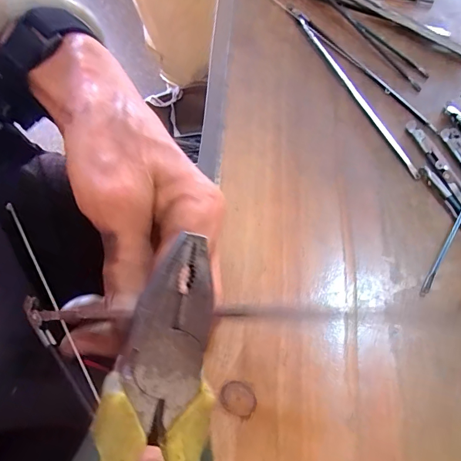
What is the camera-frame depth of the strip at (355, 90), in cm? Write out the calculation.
Edge pixels: (293, 13), (418, 176)
Actual size across the view ≈ 15.4 cm
Apparent size = √((418 - 293)² + (176 - 13)²) = 205 px
Focal length ≈ 380 px
Distance = focal length · actual size / apparent size = 380 · 15.4 / 205 = 28.5 cm
